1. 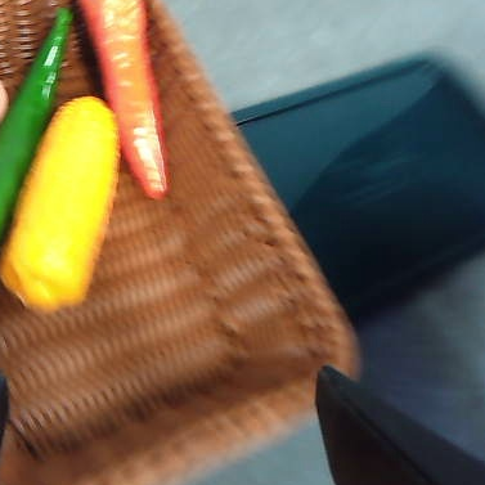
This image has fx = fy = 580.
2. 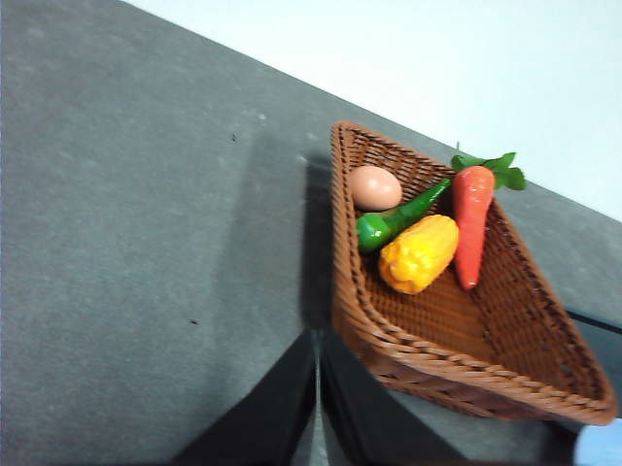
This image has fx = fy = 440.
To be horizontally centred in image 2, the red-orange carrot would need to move left.
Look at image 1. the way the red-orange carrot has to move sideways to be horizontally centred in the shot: right.
